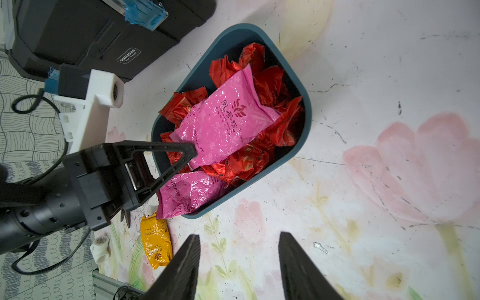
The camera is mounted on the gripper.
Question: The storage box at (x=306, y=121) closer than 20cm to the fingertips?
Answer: yes

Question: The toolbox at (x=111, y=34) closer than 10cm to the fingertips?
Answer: no

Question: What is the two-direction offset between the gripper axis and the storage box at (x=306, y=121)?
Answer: right: 6.4cm and up: 3.6cm

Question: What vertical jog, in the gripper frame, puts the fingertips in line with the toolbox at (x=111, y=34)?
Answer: up: 11.8cm

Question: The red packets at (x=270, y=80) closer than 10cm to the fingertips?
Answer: no

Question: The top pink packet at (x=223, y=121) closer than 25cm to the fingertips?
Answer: yes

